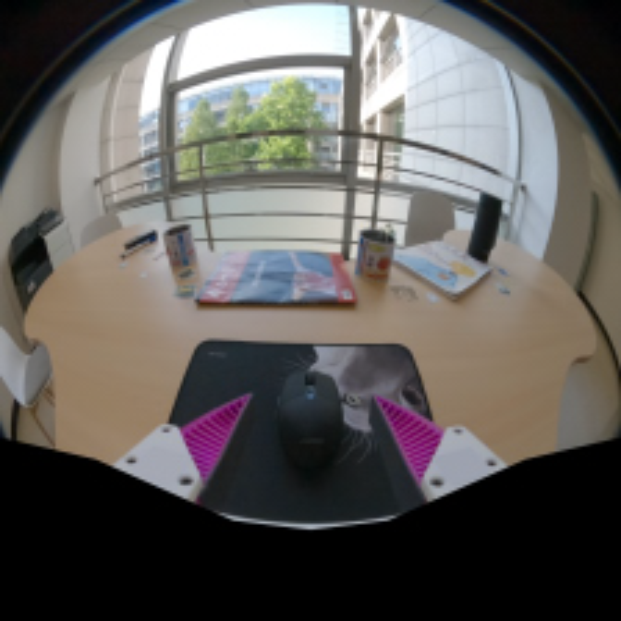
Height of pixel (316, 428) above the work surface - 4.2 centimetres
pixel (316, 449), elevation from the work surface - 3.3 centimetres
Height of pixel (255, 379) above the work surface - 0.0 centimetres
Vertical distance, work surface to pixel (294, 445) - 3.3 centimetres
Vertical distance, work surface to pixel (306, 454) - 3.0 centimetres
